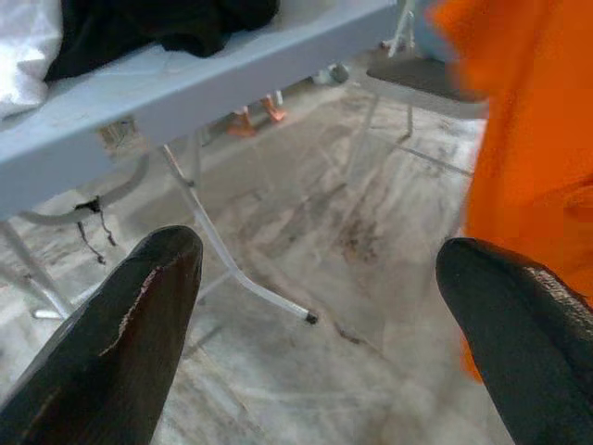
Prompt: Of pixel [23, 266] and pixel [225, 66], which lies nearer to the camera?
Response: pixel [225, 66]

Prompt: Of pixel [37, 154] and pixel [472, 324], which lies nearer to the camera?
Response: pixel [472, 324]

Prompt: Of pixel [301, 283] and pixel [509, 289], which lies nearer to the camera?
Response: pixel [509, 289]

Prompt: Check whether the distance from the camera to pixel [161, 387] is below 200 mm. Answer yes or no.
Response: Yes.

